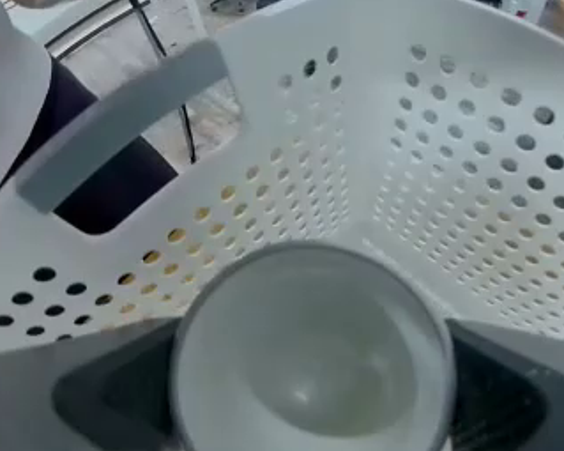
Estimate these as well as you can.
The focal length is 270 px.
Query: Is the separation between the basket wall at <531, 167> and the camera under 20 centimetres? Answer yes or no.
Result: yes
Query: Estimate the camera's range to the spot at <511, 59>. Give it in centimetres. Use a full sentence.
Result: The camera sees the spot at <511, 59> at a depth of 7.0 centimetres.
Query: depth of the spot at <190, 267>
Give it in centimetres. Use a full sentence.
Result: The spot at <190, 267> lies at roughly 14.4 centimetres from the camera.
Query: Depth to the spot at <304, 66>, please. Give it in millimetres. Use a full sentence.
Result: Relative to the camera, the spot at <304, 66> sits at a depth of 109 millimetres.
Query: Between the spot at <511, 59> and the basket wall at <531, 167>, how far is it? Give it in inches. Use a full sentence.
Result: The basket wall at <531, 167> and the spot at <511, 59> are 2.0 inches apart.
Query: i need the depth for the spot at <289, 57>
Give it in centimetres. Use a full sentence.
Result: The distance between the lens and the spot at <289, 57> is 10.1 centimetres.
